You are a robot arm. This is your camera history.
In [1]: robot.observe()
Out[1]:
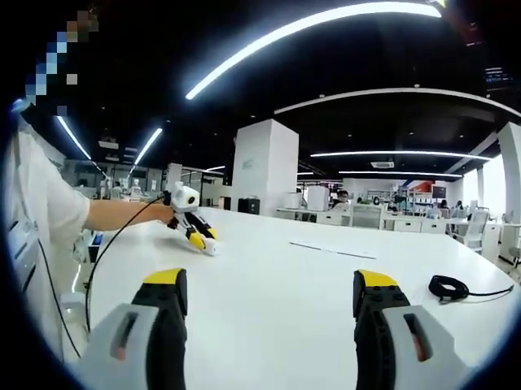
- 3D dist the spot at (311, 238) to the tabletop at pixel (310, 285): 1.3 ft
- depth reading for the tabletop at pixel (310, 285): 0.9 ft
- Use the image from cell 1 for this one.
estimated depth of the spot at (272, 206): 10.9 ft
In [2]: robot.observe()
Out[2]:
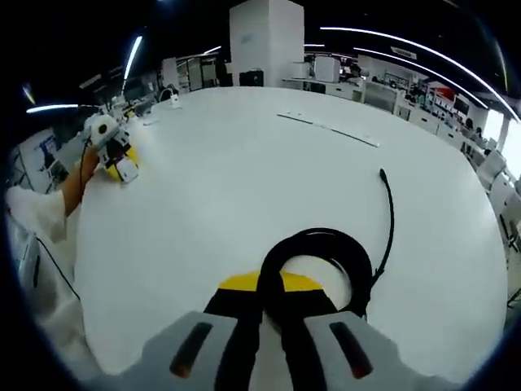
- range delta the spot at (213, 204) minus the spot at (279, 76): -7.4 ft
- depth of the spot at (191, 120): 1.6 ft
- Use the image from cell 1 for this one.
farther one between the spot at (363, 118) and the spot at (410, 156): the spot at (410, 156)
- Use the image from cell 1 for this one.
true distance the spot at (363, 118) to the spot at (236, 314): 12.5 ft
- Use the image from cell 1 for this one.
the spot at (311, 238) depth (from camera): 2.2 ft
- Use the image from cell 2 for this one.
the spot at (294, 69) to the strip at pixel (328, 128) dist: 8.5 ft
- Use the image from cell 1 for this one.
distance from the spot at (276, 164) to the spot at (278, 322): 11.0 ft
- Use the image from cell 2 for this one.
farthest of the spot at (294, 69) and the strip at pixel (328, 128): the spot at (294, 69)
